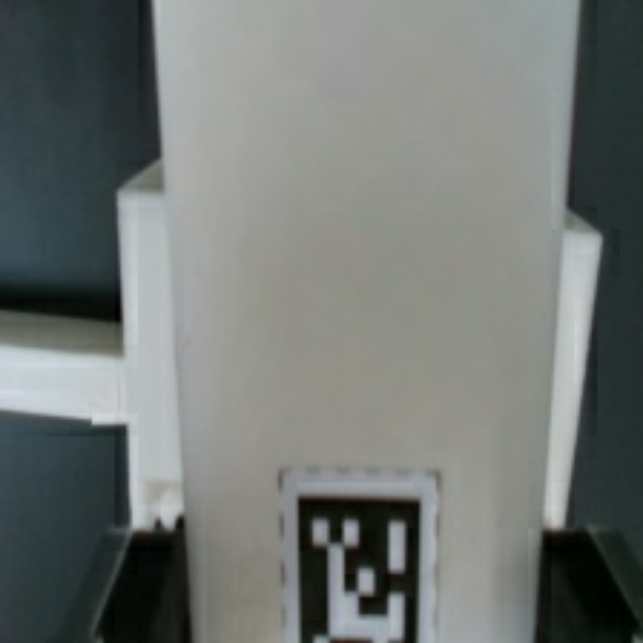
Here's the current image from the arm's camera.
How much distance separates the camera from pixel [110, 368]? 22.4 cm or so.
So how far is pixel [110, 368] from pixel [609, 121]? Straight line: 26.3 cm.
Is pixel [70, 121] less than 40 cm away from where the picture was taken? yes
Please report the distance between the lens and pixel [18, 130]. Approximately 23.8 cm.
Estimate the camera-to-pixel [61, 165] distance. Looks like 24.1 cm.
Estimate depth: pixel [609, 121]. I'd estimate 23.5 cm.
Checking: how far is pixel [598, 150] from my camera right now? Approximately 23.7 cm.
